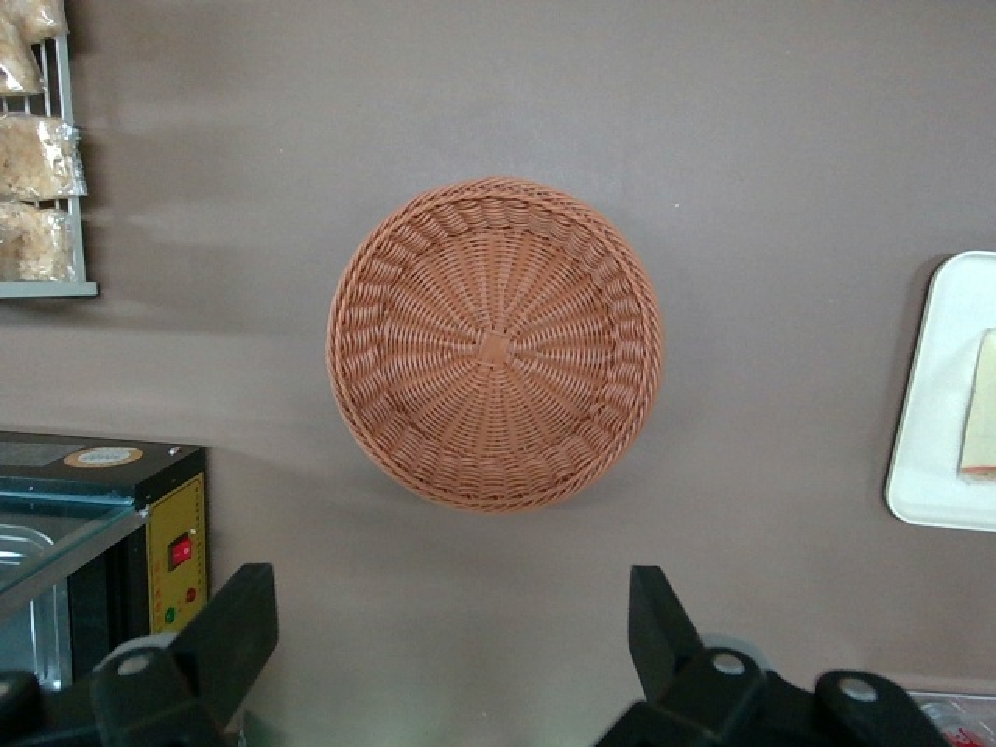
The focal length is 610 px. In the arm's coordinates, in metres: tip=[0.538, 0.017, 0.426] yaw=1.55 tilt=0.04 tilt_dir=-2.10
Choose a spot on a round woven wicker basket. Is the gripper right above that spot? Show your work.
Round woven wicker basket: pixel (495, 349)
Spot straight below the gripper: (503, 373)
Error right in the picture ~ -0.006 m
Error up in the picture ~ 0.023 m
Picture right, in the arm's axes = (cos(yaw), sin(yaw)) = (cos(1.55), sin(1.55)) = (0.021, 1.000)
Picture up, in the arm's axes = (-sin(yaw), cos(yaw)) = (-1.000, 0.021)
Move = error right * picture right + error up * picture up = -0.006 * (0.021, 1.000) + 0.023 * (-1.000, 0.021) = (-0.023, -0.006) m
Target = tip + move = (0.538, 0.017) + (-0.023, -0.006) = (0.515, 0.011) m
Length of the move = sqrt((-0.023)**2 + (-0.006)**2) = 0.024 m
Lined up (within 0.02 m)? 0.024 >= 0.02, so no
